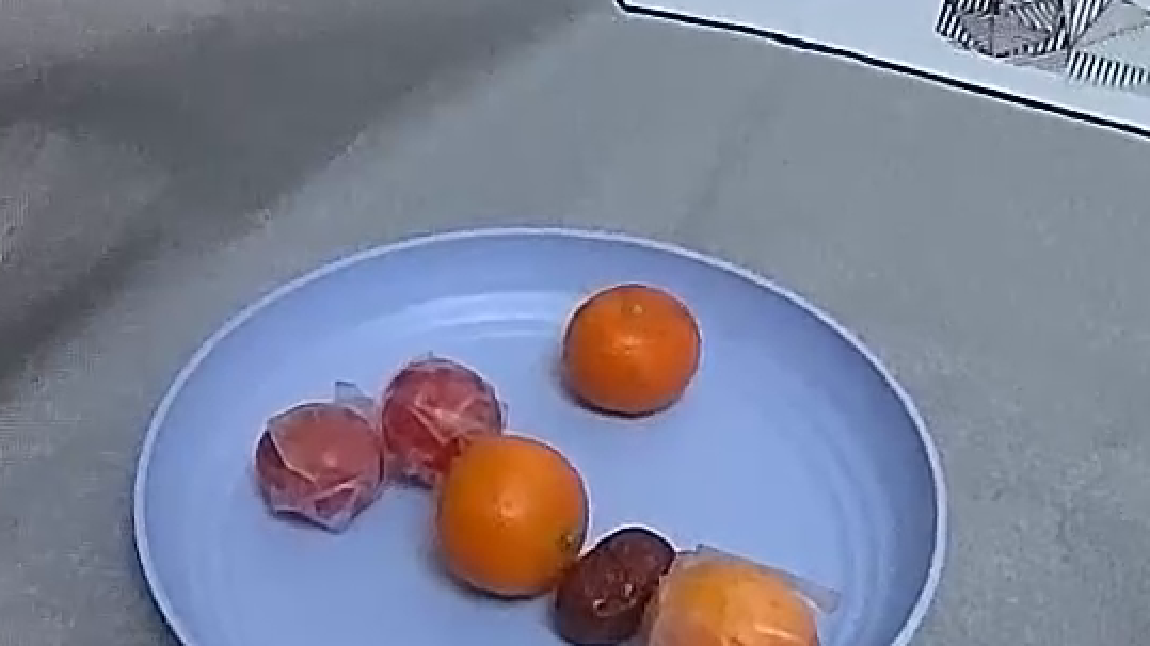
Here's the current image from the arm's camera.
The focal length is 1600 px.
Sorting the image centre and the blue plate at (803, 463) by x ascending, which comes first, the centre or the object? Format: JSON
Answer:
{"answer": "the centre"}
If a printed copy of the photo were rotated by 180 degrees twice, where would the blue plate at (803, 463) be, left or right? Format: JSON
Answer:
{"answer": "right"}
